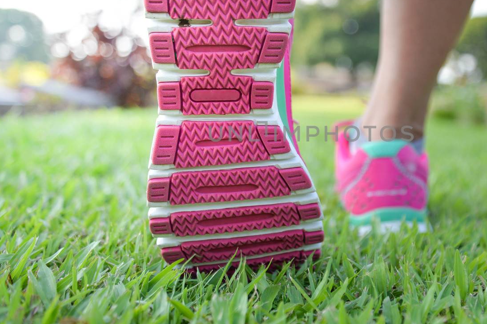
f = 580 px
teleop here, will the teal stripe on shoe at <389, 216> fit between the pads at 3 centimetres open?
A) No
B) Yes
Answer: A
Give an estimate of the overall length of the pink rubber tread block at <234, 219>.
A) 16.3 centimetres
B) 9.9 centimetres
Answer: B
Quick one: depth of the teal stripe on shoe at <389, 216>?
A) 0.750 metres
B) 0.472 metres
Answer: B
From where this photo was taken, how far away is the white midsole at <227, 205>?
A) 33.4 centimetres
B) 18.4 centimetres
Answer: A
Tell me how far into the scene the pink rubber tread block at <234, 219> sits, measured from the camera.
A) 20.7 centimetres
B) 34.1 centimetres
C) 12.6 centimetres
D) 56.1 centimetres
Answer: B
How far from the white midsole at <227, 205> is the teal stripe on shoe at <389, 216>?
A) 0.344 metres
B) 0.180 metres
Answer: B
